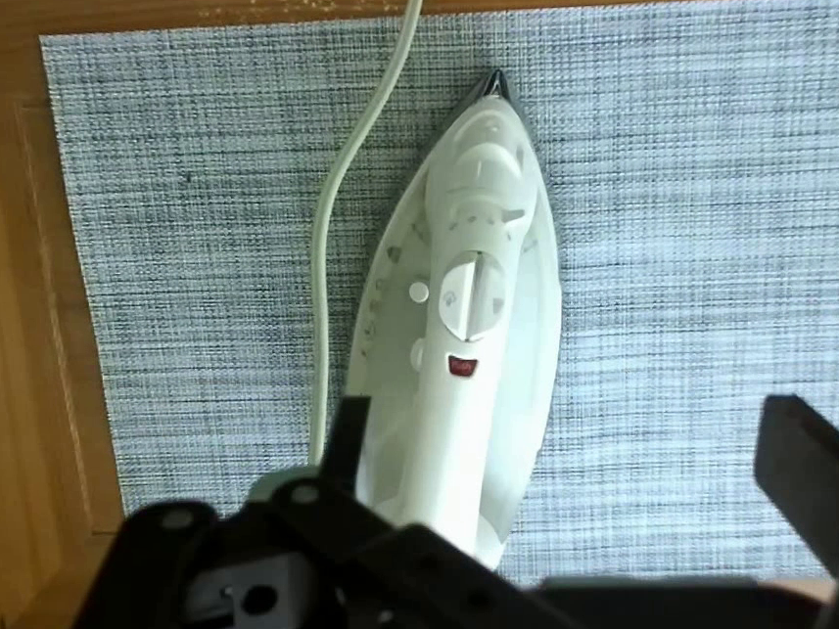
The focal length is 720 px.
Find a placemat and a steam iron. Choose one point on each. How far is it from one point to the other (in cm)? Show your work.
Placemat: pixel (703, 256), depth ≈ 39.8 cm
Steam iron: pixel (456, 350), depth ≈ 28.1 cm
Difference across the image ≈ 14.9 cm
Depth difference = 39.8 − 28.1 = 11.7 cm
Straight-line distance = √(difference across the image² + depth difference²) = √(14.9² + 11.7²) = 18.9 cm
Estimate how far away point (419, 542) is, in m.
0.095
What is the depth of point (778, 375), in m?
0.412
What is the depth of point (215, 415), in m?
0.432
